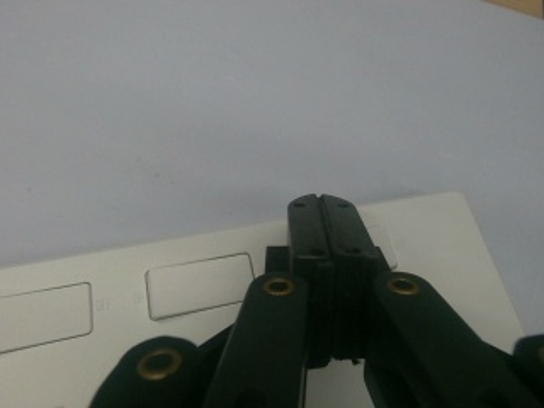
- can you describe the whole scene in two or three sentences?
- a black gripper with brass-coloured pivots reaches in from the bottom of the view. under it is an off-white, flat-looking object with rectangular sections, set at a slight angle. the rest is mostly a plain pale bluish-grey surface, with a bit of tan in the top right corner.
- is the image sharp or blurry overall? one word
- blurry
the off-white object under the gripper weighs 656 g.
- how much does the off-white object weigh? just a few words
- 656 g
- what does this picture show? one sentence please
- a black robot gripper with its fingers together over a whitish panel that has rounded rectangular outlines on it, lying on a pale surface.
- depth of the point located at column 444, row 247
[cm]
- Approximately 11.9 cm
